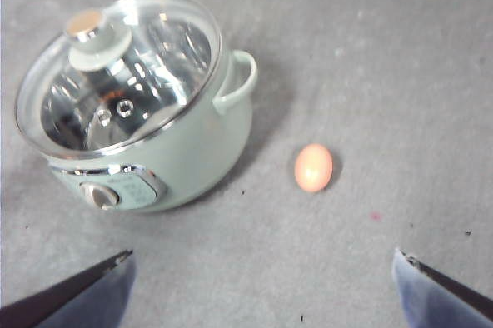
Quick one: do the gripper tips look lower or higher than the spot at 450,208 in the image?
lower
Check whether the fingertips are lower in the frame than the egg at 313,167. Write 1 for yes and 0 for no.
1
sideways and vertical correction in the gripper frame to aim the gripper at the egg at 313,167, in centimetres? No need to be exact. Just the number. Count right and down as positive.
+4, +6
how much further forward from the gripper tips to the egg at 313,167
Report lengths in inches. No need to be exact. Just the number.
11
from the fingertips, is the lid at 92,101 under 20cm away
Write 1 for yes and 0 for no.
0
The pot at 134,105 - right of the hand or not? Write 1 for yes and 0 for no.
0
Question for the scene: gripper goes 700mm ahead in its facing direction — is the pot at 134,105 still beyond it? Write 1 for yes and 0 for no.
0
